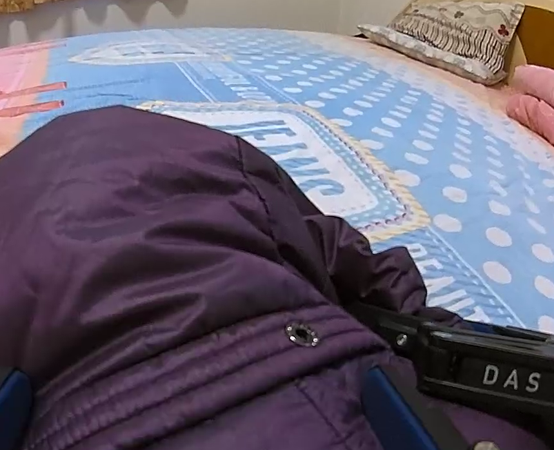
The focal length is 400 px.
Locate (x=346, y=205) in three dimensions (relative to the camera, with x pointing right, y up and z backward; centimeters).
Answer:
(6.0, 1.7, -33.8)

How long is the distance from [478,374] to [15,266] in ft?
0.460

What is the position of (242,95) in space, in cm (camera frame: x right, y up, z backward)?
(-4.4, 18.7, -54.8)

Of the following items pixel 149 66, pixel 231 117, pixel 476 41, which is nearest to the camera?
pixel 231 117

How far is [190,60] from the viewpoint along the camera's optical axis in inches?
28.04

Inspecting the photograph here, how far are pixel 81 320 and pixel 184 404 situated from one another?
34 mm

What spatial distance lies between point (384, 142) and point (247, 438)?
1.437 ft

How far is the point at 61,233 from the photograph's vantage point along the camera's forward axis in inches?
3.91

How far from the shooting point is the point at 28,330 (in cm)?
8.9

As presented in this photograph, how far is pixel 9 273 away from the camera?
0.307ft

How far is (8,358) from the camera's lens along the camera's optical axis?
8.7 cm

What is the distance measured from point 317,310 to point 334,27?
2.344 metres

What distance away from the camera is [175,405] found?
82 mm

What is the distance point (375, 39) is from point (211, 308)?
1.405 m

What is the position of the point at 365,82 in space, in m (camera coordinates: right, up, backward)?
(0.182, 0.277, -0.728)

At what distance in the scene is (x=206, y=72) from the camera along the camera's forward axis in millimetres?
642

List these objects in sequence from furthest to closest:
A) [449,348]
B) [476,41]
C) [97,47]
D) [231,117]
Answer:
[476,41] → [97,47] → [231,117] → [449,348]

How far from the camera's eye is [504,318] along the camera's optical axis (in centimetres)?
24.9

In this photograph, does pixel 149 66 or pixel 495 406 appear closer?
pixel 495 406

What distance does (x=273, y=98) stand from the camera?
1.800ft

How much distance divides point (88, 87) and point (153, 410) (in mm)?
577

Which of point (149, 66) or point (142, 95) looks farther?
point (149, 66)

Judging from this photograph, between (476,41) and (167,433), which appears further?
(476,41)
